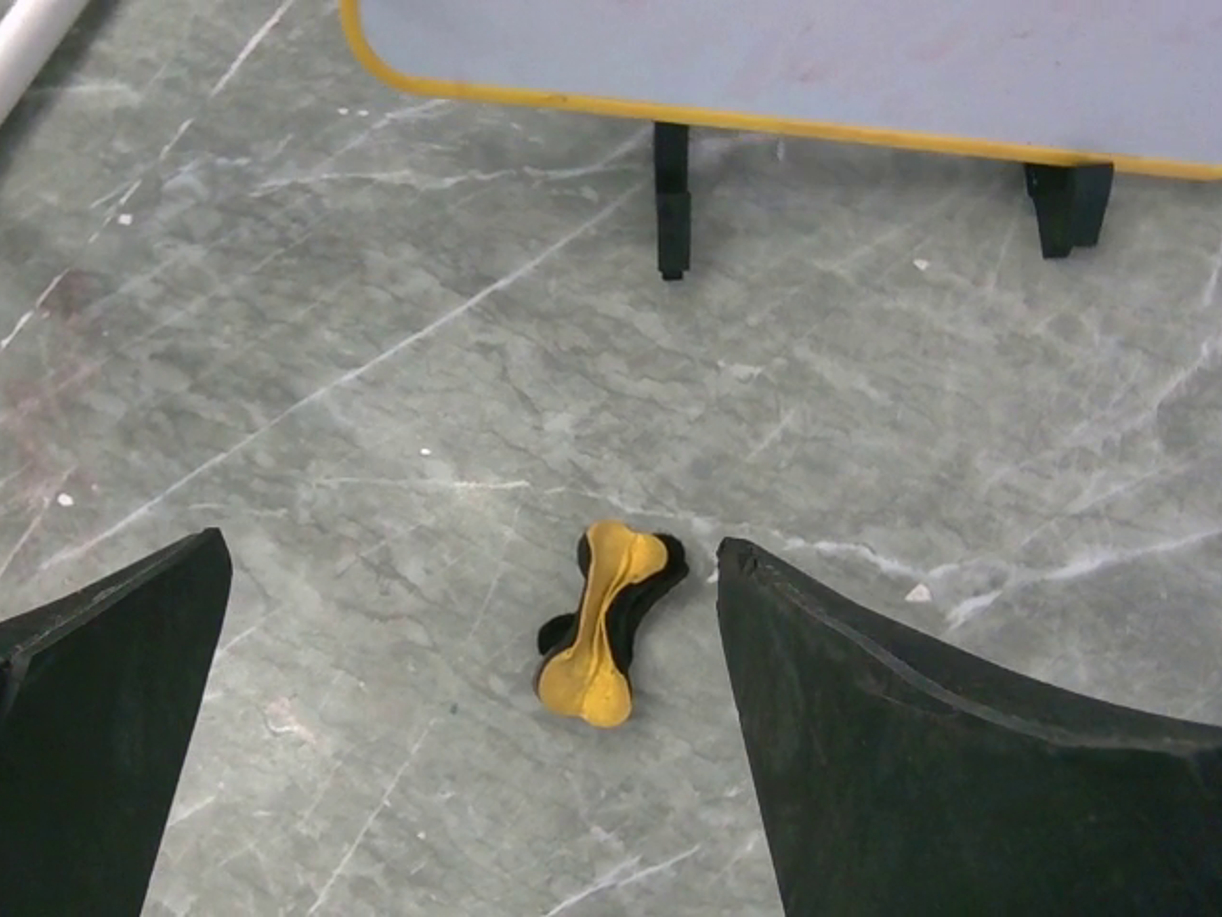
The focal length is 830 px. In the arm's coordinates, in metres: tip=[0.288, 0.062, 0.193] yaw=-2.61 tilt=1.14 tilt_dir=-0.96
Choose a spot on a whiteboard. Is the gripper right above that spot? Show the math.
Whiteboard: at (1142, 85)
Spot straight below the gripper: (567, 620)
Error right in the image ≈ 0.206 m
Error up in the image ≈ 0.175 m
Image right, in the arm's axes = (cos(yaw), sin(yaw)) = (cos(-2.61), sin(-2.61)) = (-0.862, -0.507)
Image up, in the arm's axes = (-sin(yaw), cos(yaw)) = (0.507, -0.862)
Move = error right × image right + error up × image up = 0.206 × (-0.862, -0.507) + 0.175 × (0.507, -0.862) = (-0.089, -0.255) m
Target = tip + move = (0.288, 0.062) + (-0.089, -0.255) = (0.199, -0.193) m
Length of the move = √((-0.089)² + (-0.255)²) = 0.270 m
Lined up (within 0.02 m)? 0.270 ≥ 0.02, so no
